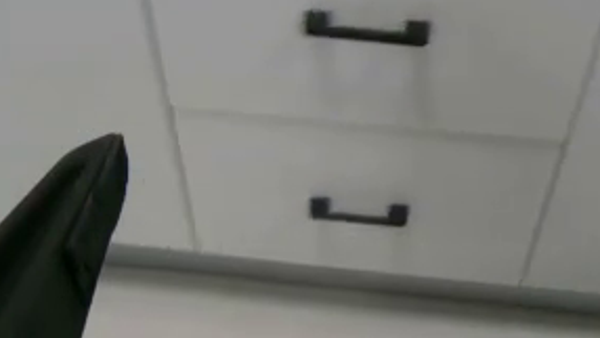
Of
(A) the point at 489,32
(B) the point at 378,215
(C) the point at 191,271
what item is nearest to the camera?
(A) the point at 489,32

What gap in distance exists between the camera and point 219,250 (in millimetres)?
793

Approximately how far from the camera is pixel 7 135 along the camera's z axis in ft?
2.402

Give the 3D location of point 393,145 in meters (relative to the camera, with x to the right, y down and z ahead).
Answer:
(0.090, -0.021, 0.647)

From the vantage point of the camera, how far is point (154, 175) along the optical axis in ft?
2.402

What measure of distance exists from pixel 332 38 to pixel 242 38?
0.279 ft

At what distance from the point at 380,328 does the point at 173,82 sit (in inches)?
15.51

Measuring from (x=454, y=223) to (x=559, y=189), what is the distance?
0.362ft

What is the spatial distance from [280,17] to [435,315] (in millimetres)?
445

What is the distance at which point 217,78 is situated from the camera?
633mm

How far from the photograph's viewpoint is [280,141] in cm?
66.9

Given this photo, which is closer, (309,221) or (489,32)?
(489,32)

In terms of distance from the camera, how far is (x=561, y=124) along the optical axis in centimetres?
59.7

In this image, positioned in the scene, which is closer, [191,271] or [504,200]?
[504,200]

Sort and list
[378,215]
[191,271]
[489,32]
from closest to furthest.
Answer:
[489,32] → [378,215] → [191,271]

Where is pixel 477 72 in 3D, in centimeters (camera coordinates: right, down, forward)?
(15.2, -8.1, 57.6)

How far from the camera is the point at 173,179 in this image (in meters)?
0.729

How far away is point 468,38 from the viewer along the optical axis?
0.557m

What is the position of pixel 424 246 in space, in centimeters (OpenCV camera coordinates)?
(13.6, 8.4, 73.0)

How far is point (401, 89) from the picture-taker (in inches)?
23.69

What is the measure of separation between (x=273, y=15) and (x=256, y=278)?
408mm

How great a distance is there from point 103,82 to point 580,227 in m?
0.485
